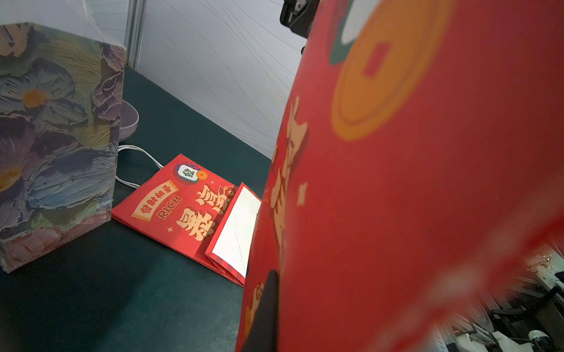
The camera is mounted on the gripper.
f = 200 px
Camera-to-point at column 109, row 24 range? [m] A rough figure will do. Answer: 0.57 m
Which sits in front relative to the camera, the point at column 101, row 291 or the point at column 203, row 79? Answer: the point at column 101, row 291
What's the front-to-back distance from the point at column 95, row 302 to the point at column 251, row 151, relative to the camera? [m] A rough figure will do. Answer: 0.45 m
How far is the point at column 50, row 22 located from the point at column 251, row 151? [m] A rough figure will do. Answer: 0.56 m
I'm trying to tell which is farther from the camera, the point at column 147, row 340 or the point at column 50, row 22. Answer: the point at column 147, row 340
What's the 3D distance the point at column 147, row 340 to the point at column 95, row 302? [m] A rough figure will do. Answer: 0.08 m
